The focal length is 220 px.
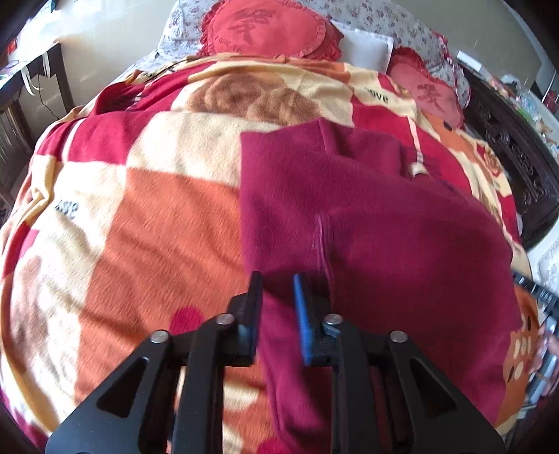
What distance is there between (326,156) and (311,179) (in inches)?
0.87

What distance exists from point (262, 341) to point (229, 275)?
5.5 centimetres

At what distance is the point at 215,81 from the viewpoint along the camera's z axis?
224 millimetres

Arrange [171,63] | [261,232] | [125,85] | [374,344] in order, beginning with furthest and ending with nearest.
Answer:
[171,63] > [125,85] > [261,232] > [374,344]

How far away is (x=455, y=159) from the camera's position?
12.33 inches

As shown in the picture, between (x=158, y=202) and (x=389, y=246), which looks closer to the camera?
(x=389, y=246)

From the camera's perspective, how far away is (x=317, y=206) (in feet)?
0.435

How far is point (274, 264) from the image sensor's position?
0.425ft

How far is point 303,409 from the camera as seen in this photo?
103 millimetres

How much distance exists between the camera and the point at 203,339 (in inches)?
2.54

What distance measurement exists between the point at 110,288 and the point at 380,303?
0.661 feet

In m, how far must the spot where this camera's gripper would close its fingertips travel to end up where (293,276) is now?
0.013

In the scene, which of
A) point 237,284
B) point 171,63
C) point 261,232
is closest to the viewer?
point 261,232

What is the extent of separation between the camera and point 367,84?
339mm

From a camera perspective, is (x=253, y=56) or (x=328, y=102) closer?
(x=328, y=102)

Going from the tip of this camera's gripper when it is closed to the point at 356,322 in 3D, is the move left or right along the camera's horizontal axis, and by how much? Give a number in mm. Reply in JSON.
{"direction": "right", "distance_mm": 51}

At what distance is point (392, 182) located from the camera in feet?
0.490

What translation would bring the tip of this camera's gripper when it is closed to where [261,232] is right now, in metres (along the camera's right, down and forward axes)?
(-0.009, -0.032, 0.004)

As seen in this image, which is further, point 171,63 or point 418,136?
point 171,63

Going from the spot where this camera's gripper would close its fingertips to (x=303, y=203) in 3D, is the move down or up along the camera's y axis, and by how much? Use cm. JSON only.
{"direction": "up", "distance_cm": 5.0}

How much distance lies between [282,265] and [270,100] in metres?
0.217

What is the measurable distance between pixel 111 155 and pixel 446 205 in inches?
13.06

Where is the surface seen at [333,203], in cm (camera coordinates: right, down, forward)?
(3.6, -1.6, 13.4)

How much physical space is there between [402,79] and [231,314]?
866 millimetres

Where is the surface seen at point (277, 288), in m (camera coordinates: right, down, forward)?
(0.001, 0.036, 0.125)

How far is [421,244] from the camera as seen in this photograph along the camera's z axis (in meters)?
0.141

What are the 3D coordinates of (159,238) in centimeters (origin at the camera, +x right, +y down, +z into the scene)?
(-9.4, 0.8, 15.5)
